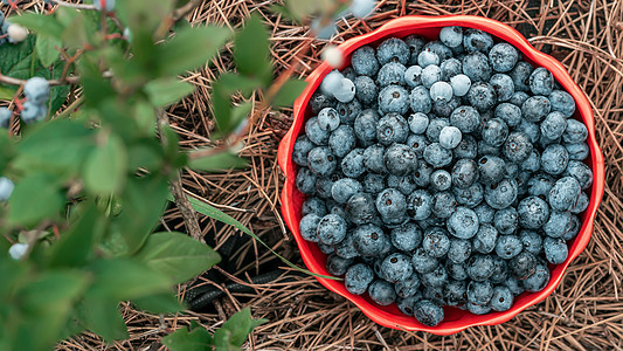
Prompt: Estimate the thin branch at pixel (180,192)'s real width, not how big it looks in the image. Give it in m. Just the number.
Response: 0.006

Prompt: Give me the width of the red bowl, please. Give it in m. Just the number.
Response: 0.181

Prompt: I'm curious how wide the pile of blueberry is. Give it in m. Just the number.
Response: 0.162

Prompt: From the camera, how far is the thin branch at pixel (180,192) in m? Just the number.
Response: 0.413

